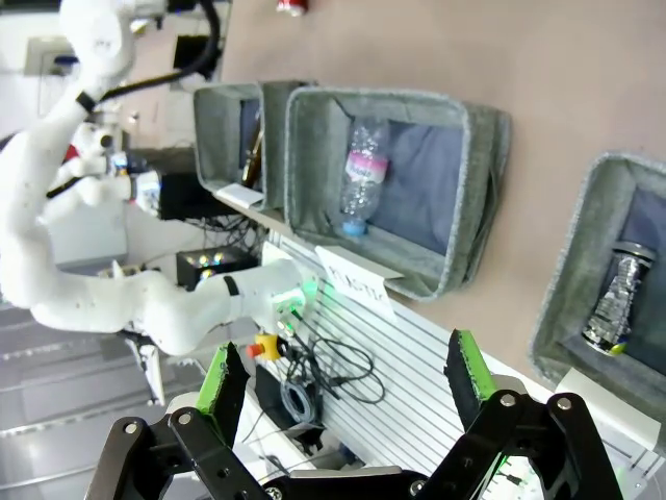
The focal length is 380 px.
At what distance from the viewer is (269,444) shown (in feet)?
3.344

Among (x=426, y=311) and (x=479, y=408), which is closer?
(x=479, y=408)

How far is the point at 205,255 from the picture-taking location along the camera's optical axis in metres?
2.450

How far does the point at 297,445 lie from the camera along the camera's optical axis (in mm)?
976

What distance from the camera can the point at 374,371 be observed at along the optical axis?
2.648ft

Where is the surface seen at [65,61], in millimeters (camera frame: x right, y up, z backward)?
(-3740, 2724, -3862)

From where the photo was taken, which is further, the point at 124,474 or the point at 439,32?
the point at 439,32

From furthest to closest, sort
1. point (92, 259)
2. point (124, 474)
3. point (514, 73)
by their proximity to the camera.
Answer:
point (92, 259), point (514, 73), point (124, 474)

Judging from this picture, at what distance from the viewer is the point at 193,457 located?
0.080 metres

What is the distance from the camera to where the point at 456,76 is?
42.2cm

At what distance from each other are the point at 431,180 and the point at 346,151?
158mm

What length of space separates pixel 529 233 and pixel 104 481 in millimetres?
433

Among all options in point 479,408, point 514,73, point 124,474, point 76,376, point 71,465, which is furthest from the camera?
point 76,376

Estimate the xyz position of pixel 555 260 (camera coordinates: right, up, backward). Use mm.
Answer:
(246, -4, -372)

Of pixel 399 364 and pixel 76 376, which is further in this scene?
pixel 76 376

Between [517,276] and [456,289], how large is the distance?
0.293 ft

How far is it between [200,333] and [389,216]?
1.472ft

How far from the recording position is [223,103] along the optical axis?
2.508ft

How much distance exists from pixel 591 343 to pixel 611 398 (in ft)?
0.207

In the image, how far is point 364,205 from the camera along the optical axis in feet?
1.766

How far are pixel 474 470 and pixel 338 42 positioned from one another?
62.9 centimetres

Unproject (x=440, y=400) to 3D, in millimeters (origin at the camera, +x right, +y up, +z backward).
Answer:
(209, -277, -682)

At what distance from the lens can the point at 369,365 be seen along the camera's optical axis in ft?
2.675
